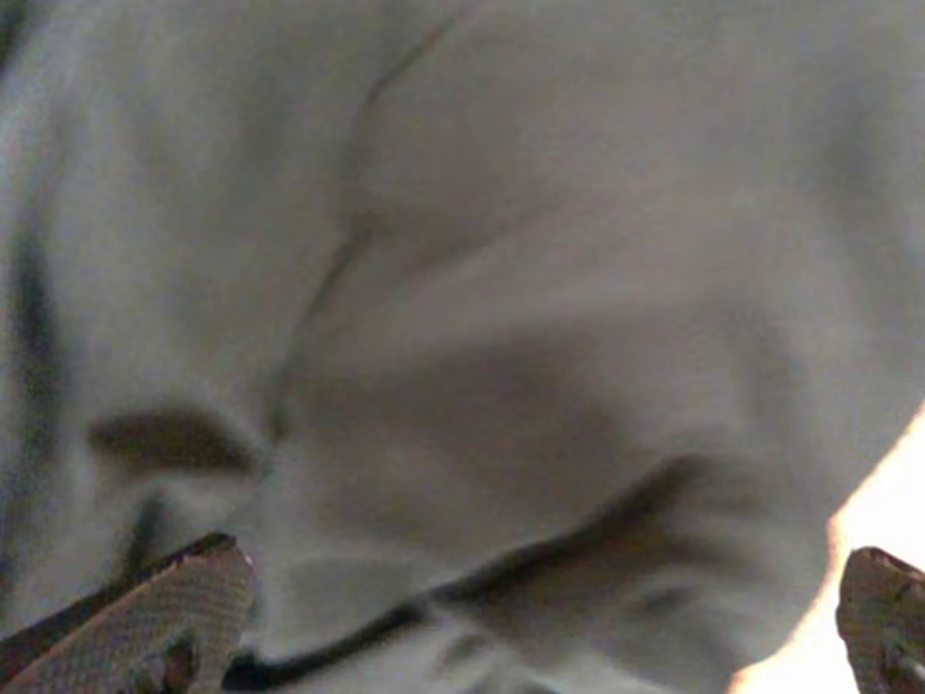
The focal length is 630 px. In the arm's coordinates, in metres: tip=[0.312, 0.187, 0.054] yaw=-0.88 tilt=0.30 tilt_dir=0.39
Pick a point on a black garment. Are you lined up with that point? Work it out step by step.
Black garment: pixel (469, 295)
Spot straight below the gripper: (522, 463)
Gap right in the picture ≈ -0.011 m
Gap up in the picture ≈ 0.037 m
Picture right, in the arm's axes = (cos(yaw), sin(yaw)) = (cos(-0.88), sin(-0.88)) = (0.637, -0.771)
Picture up, in the arm's axes = (-sin(yaw), cos(yaw)) = (0.771, 0.637)
Move = gap right × picture right + gap up × picture up = -0.011 × (0.637, -0.771) + 0.037 × (0.771, 0.637) = (0.022, 0.032) m
Goal = tip + move = (0.312, 0.187) + (0.022, 0.032) = (0.334, 0.219) m
Distance to move = √(0.022² + 0.032²) = 0.039 m
Lined up (within 0.02 m)? 0.039 ≥ 0.02, so no
